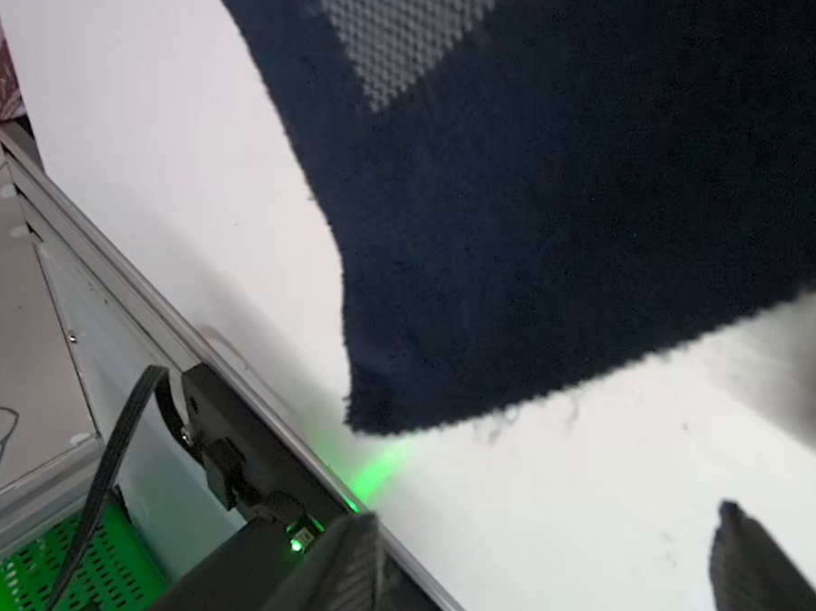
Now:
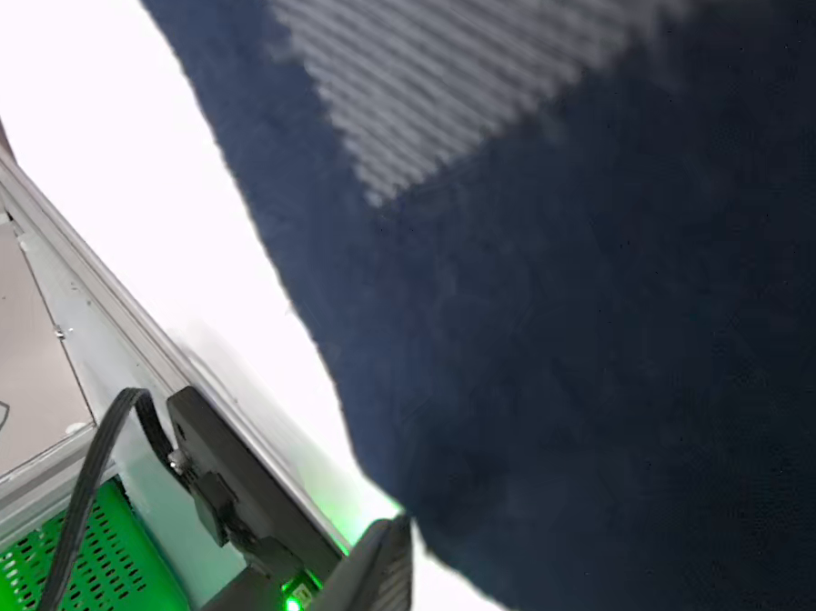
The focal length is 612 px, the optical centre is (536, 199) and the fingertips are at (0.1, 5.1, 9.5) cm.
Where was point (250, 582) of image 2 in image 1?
[257, 527]
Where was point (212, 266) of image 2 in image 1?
[249, 226]
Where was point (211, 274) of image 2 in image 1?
[247, 234]
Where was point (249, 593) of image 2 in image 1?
[258, 535]
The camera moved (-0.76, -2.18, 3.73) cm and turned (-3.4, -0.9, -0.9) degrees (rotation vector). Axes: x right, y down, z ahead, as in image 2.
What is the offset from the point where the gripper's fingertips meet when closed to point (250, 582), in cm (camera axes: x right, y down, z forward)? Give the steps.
In image 1: (257, 527)
Lens distortion: small
Without the rotation = (257, 527) rotated by (3.4, 0.9, 0.9) degrees = (272, 475)
Parallax in y = 475 - 582 = -107 px
Pixels from centre = 475 - 199 = 276 px
Depth = (focal length · move down - pixels from centre · move ahead) / parallax = (612 · (-2.18) - 276 · 3.73) / (-107) = (-1334.16 - 1029.48) / (-107) = -2363.64 / (-107) = 22.1 cm
Right of the camera ≈ -10.4 cm
Down from the camera ≈ 12.9 cm
Offset = (right, down, depth) - fingertips = (-10.4, 12.9, 22.1) - (0.1, 5.1, 9.5) = (-10.5, 7.8, 12.6) cm
Would closing now pinch that exact spot? no
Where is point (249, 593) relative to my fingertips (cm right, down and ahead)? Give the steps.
In image 1: (258, 535)
Lens distortion: small
Without the rotation = (258, 535) rotated by (3.4, 0.9, 0.9) degrees = (273, 483)
Parallax in y = 483 - 593 = -110 px
Pixels from centre = 483 - 199 = 284 px
Depth = (focal length · move down - pixels from centre · move ahead) / parallax = (612 · (-2.18) - 284 · 3.73) / (-110) = (-1334.16 - 1059.32) / (-110) = -2393.48 / (-110) = 21.8 cm
Right of the camera ≈ -10.2 cm
Down from the camera ≈ 13.2 cm
Offset = (right, down, depth) - fingertips = (-10.2, 13.2, 21.8) - (0.1, 5.1, 9.5) = (-10.3, 8.1, 12.3) cm
Would closing now pinch that exact spot? no
